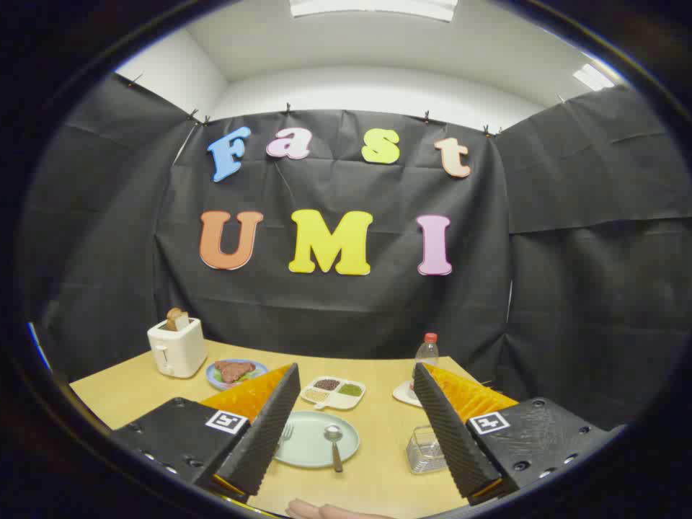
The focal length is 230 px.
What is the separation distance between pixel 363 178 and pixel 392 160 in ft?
0.625

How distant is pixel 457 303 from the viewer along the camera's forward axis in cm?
96.7

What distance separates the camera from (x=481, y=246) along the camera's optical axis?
0.964 m

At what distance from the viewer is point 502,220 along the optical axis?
0.940 metres

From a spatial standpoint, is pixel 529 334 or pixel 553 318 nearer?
pixel 553 318

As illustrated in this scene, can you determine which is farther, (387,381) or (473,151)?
(473,151)

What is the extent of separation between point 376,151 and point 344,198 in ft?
1.120

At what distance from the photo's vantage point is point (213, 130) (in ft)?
3.166

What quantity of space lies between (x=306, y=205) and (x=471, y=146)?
98.5cm

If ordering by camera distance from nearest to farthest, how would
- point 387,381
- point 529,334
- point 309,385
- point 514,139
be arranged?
point 309,385 < point 387,381 < point 529,334 < point 514,139

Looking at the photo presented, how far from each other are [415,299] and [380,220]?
1.427ft

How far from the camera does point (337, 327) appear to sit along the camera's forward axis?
95.8 cm

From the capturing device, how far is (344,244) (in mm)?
1012

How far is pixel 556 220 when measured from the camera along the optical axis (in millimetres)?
648

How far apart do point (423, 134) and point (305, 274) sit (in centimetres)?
105.7

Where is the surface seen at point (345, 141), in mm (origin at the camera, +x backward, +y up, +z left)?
(-1030, 681, 15)

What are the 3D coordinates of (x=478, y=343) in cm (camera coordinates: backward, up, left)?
(-90.7, -46.0, -62.3)

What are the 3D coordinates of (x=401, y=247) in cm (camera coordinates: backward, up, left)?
(-101.0, 6.1, -24.3)

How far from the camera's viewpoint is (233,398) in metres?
0.085

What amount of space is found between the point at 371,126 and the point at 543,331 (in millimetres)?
1414

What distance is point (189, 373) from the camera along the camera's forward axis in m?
0.483

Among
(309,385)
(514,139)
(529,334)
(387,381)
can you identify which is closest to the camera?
(309,385)

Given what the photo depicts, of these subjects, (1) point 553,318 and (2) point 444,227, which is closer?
(1) point 553,318
